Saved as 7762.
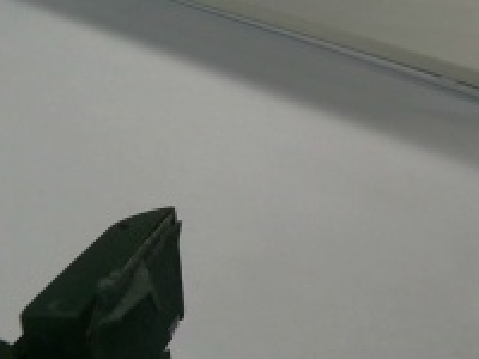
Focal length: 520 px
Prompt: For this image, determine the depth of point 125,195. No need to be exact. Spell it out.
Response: Two hundred fifty-four millimetres.

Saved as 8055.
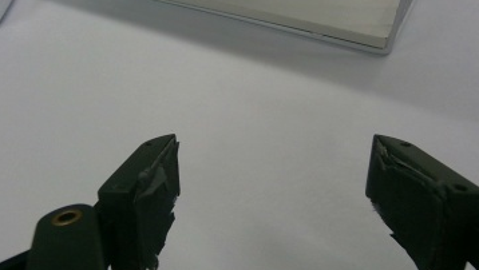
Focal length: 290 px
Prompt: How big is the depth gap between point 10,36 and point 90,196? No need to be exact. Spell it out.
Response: One hundred thirty-six millimetres.

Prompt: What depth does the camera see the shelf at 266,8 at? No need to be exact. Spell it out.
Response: Two hundred sixty-two millimetres.

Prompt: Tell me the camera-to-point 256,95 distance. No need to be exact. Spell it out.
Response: Two hundred twenty-five millimetres.

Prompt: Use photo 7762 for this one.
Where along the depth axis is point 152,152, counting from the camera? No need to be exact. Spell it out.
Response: Two hundred sixty-nine millimetres.

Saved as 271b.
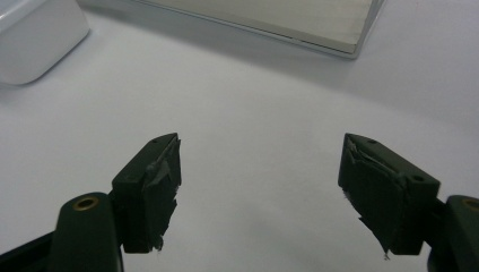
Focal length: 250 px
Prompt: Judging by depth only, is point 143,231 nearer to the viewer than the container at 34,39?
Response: Yes.

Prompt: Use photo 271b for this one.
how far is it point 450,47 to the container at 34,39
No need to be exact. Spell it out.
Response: Four hundred two millimetres.

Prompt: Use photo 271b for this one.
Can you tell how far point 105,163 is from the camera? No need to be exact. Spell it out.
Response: One hundred ninety-six millimetres.

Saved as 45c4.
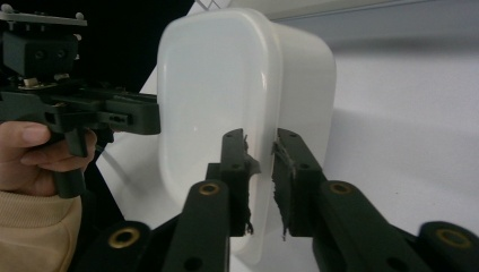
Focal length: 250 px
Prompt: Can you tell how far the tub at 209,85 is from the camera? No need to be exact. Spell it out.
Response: One hundred forty-nine millimetres.

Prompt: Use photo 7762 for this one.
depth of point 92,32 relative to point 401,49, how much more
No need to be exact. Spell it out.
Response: Ninety-five millimetres.

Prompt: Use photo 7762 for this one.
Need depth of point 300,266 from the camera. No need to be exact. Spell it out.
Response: Two hundred seven millimetres.

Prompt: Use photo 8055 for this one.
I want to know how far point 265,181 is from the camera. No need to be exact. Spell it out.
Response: One hundred eighty-four millimetres.

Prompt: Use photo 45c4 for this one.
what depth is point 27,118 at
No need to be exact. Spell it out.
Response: One hundred eighty millimetres.

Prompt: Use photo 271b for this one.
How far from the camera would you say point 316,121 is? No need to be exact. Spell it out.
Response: One hundred ninety-seven millimetres.

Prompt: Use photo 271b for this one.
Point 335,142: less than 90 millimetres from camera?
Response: No.

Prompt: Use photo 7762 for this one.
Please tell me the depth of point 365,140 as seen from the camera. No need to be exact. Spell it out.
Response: Two hundred forty-four millimetres.

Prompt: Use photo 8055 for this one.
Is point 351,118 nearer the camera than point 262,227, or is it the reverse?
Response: Point 262,227.

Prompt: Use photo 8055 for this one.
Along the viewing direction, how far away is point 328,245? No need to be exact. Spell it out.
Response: One hundred fifty-six millimetres.

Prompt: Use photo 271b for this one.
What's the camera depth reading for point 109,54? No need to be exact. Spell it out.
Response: Two hundred seventy-three millimetres.

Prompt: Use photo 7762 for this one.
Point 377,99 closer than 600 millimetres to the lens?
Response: Yes.

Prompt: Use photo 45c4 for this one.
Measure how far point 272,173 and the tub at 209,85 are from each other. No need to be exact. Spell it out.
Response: Seventy-two millimetres.

